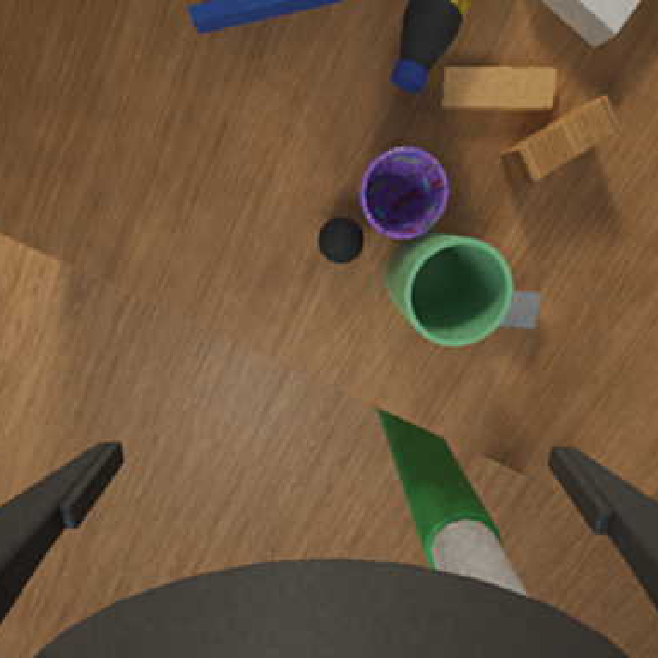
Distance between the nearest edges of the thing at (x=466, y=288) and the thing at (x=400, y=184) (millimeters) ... 7 millimeters
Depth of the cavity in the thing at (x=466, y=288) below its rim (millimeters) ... 100 millimeters
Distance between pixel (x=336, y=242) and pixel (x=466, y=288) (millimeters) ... 137 millimeters
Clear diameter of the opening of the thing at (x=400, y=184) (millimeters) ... 63 millimeters
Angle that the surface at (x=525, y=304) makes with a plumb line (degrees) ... 90°
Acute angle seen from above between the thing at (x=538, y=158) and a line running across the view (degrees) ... 31°
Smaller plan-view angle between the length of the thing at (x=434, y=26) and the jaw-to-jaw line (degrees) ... 68°
